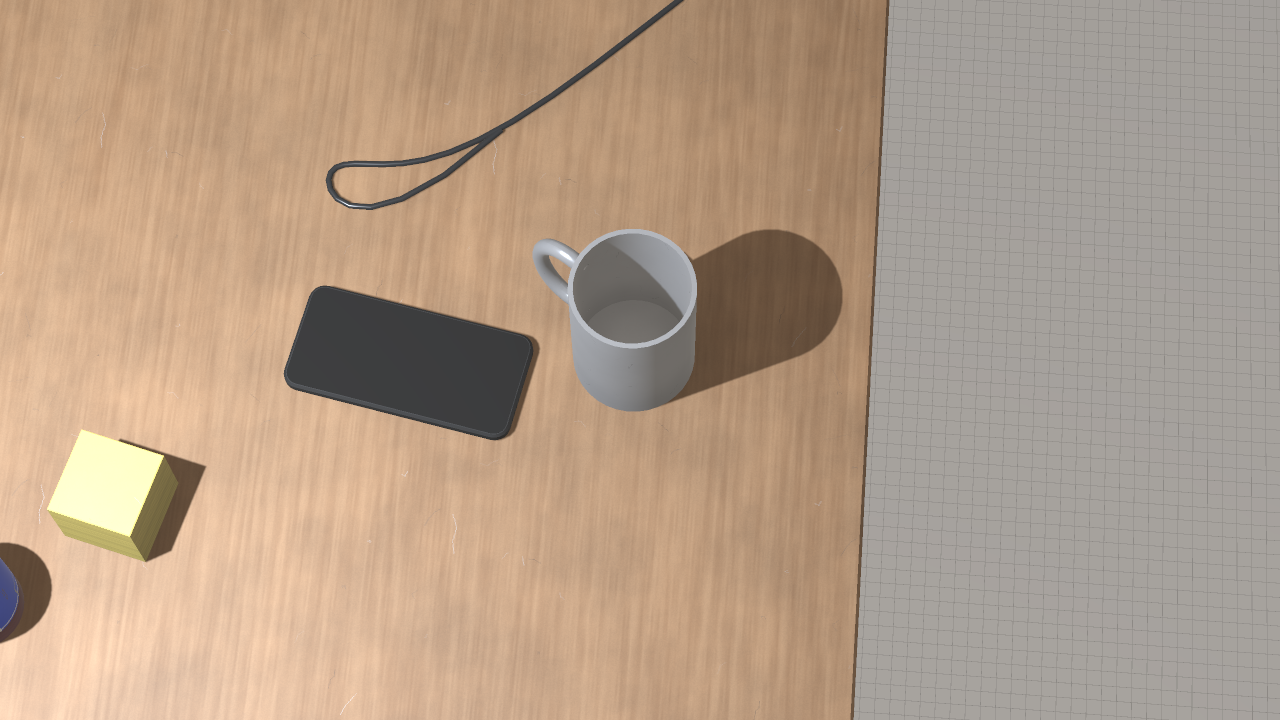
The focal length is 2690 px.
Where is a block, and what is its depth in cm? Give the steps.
Pixel: (113, 495)
Opposite edges: (62, 474), (164, 516)
Size in the image = √((164 − 62)² + (516 − 474)²) = 110 px
Actual size ≈ 6.6 cm
Depth = focal length × actual size ÷ size in the image = 2690 × 6.6 ÷ 110 = 161.4 cm
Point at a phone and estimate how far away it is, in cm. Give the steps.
Pixel: (409, 362)
Opposite edges: (297, 333), (521, 391)
Size in the image = √((521 − 297)² + (391 − 333)²) = 231 px
Actual size ≈ 14.3 cm
Depth = focal length × actual size ÷ size in the image = 2690 × 14.3 ÷ 231 = 166.5 cm
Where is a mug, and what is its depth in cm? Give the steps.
Pixel: (627, 308)
Opposite edges: (571, 334), (696, 286)
Size in the image = √((696 − 571)² + (334 − 286)²) = 134 px
Actual size ≈ 8.1 cm
Depth = focal length × actual size ÷ size in the image = 2690 × 8.1 ÷ 134 = 162.6 cm
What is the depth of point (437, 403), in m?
1.635
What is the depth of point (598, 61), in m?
1.723
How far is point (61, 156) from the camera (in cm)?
170.5
